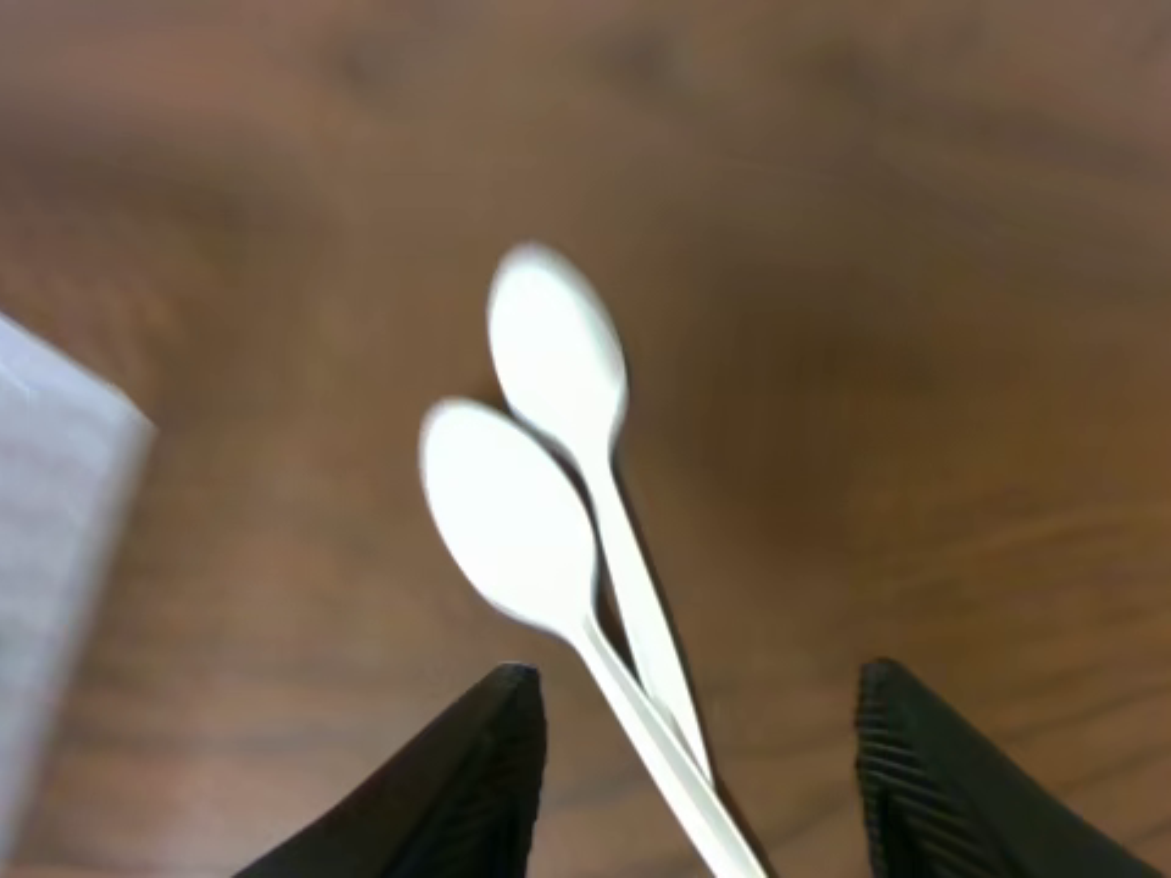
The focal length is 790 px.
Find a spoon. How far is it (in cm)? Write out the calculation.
Position in the image: (550, 325)
Endpoints: (520, 246), (690, 755)
Apparent size = sqrt((690 - 520)^2 + (755 - 246)^2) = 537 px
Actual size: about 16.0 cm
Depth = focal length * actual size / apparent size = 790 * 16.0 / 537 = 23.5 cm
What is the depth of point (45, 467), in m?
0.219
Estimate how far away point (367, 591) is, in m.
0.220
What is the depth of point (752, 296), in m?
0.253
